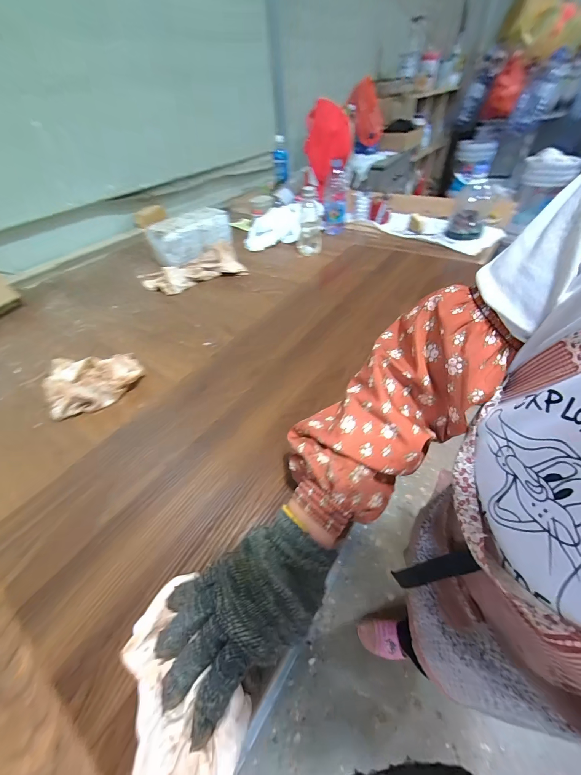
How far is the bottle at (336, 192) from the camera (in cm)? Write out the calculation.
Endpoints: (336, 159), (333, 235)
Actual size ~ 24.2 cm
Size in pixels = sqrt((336 - 333)**2 + (235 - 159)**2) = 76 px
Focal length ~ 290 px
Distance from the camera = focal length * actual size / size in pixels = 290 * 24.2 / 76 = 92.3 cm
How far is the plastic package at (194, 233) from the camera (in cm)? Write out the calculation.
Endpoints: (152, 251), (229, 218)
Actual size ~ 25.6 cm
Size in pixels = sqrt((229 - 152)**2 + (251 - 218)**2) = 84 px
Distance from the camera = focal length * actual size / size in pixels = 290 * 25.6 / 84 = 88.4 cm
